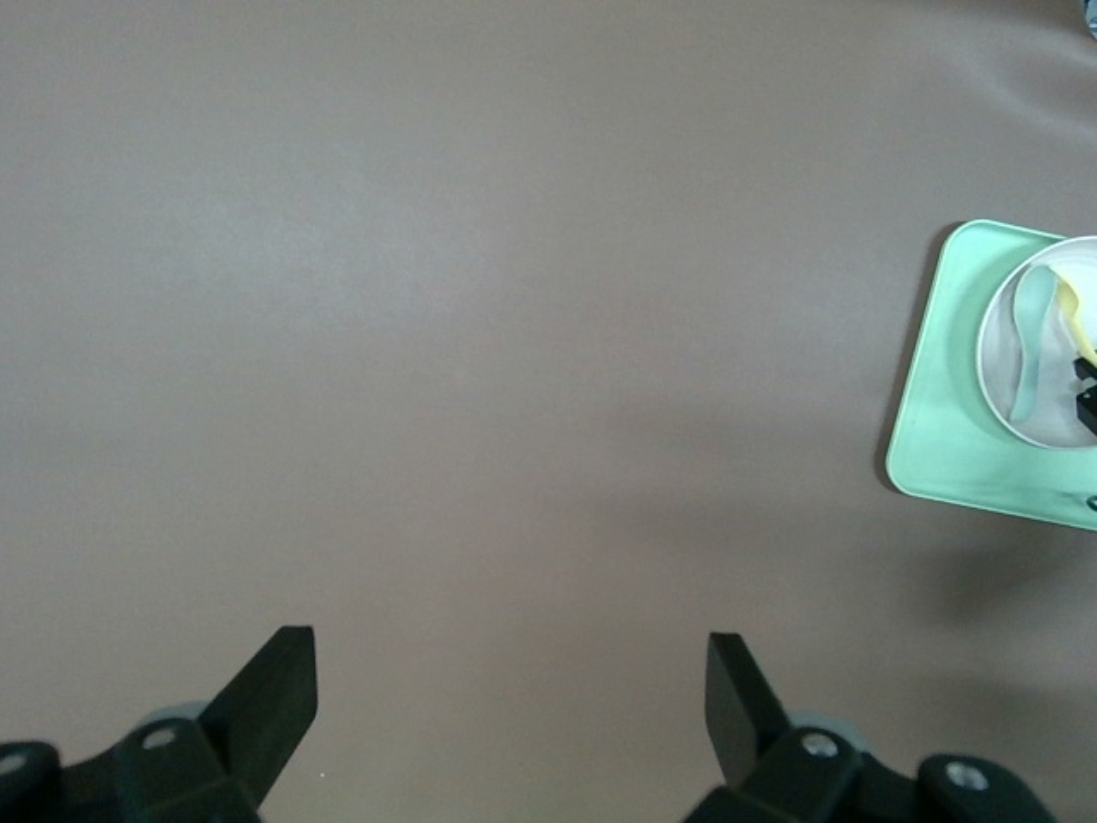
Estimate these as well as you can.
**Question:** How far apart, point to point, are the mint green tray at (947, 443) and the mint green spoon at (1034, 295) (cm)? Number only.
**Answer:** 16

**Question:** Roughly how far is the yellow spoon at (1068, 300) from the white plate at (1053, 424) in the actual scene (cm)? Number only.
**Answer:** 12

